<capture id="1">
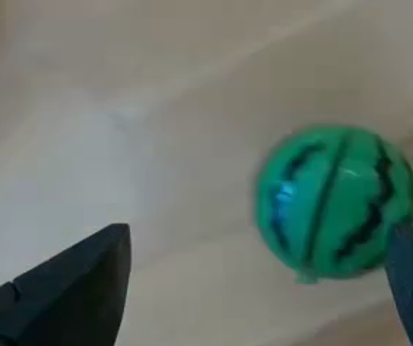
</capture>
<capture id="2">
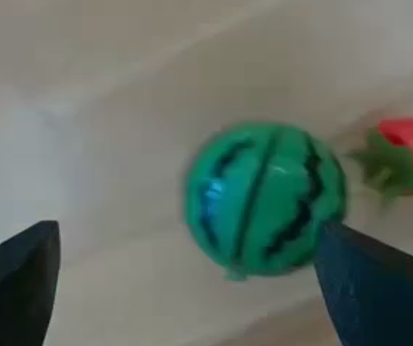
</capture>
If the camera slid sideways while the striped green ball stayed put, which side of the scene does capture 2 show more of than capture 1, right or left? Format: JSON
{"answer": "right"}

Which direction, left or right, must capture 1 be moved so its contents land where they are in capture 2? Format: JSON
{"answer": "left"}

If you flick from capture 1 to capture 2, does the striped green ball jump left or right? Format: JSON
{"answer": "left"}

